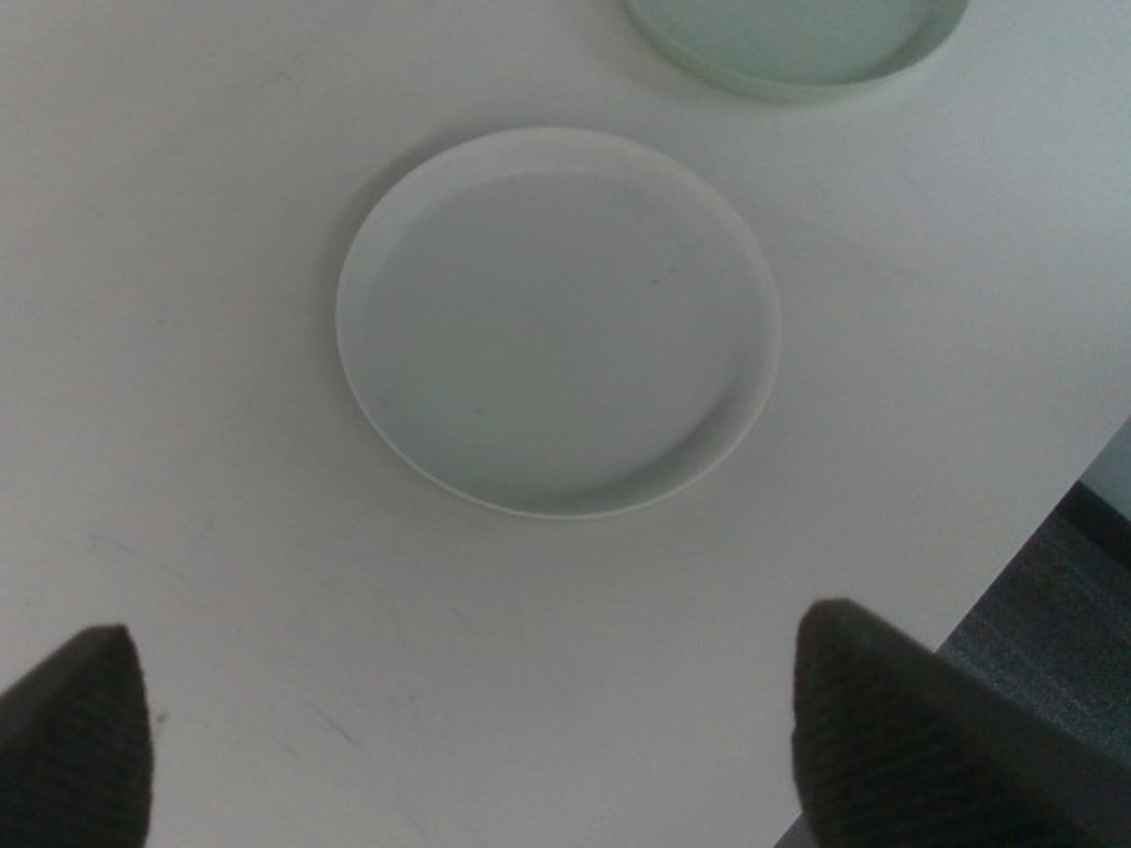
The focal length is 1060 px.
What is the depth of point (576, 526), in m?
0.439
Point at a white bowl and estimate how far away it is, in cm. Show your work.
Position in the image: (559, 319)
Edge pixels: (335, 322), (781, 322)
Size in pixels = 781 − 335 = 446 px
True size ≈ 19.2 cm
Depth = focal length × true size / size in pixels = 1060 × 19.2 / 446 = 45.6 cm
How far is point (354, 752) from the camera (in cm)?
40.0
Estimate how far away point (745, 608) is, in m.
0.425
